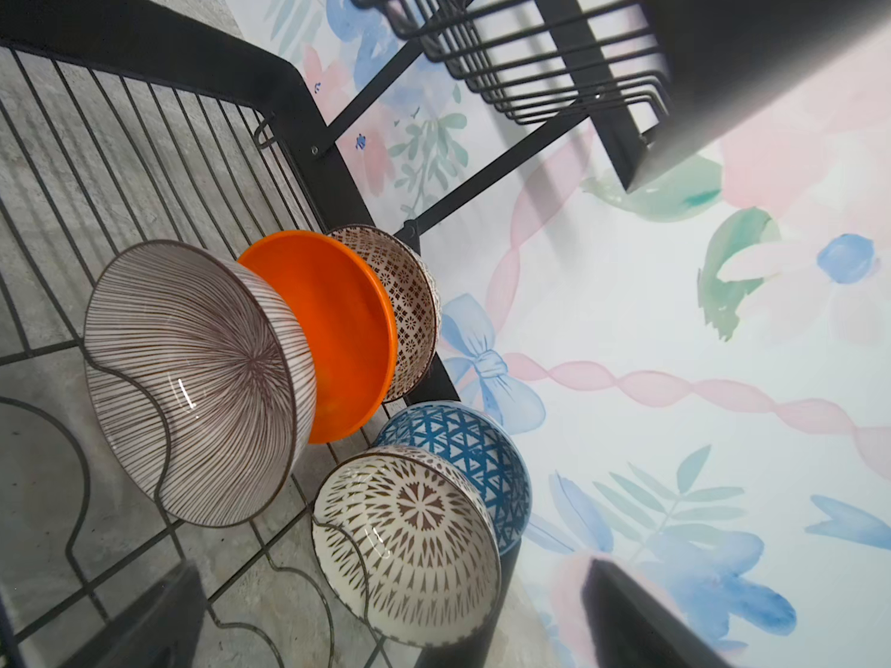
**Can you tell me whether the blue bowl seen at (440, 424) or the orange bowl seen at (324, 280) is farther from the gripper's fingertips?**
the blue bowl

**camera fixed. does the striped bowl seen at (192, 335) move left or right to get centred horizontally?**
right

